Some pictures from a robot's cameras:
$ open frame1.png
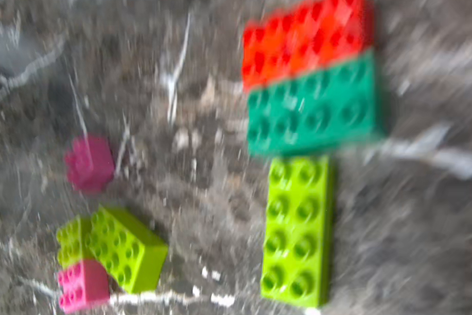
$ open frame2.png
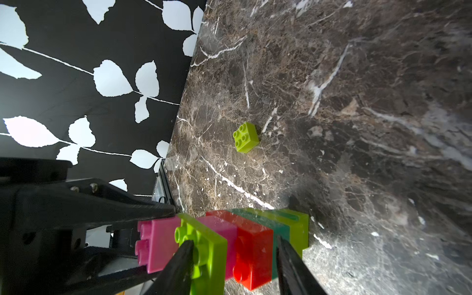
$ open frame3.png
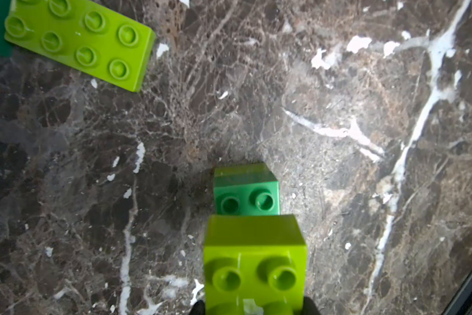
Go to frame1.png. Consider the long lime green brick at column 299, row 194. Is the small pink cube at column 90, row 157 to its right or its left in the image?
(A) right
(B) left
B
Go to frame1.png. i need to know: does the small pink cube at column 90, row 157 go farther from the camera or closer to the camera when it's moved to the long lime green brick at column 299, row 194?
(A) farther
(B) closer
B
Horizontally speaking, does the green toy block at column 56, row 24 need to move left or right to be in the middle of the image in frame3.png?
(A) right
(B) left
A
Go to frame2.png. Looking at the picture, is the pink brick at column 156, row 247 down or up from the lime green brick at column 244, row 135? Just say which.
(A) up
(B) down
B
